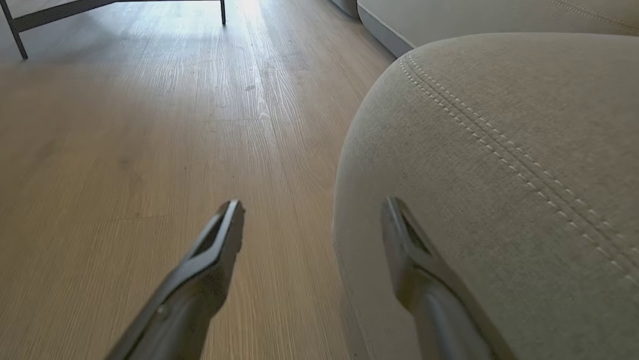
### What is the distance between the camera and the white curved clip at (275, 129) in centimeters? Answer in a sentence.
I don't see any white curved clip in this image.

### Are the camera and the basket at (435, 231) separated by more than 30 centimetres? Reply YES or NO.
I don't see any basket in this image.

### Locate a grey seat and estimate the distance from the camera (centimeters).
(561, 147), 15.7 centimetres

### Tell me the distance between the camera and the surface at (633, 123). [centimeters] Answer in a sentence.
The photo places the surface at (633, 123) at a depth of 15.7 centimetres.

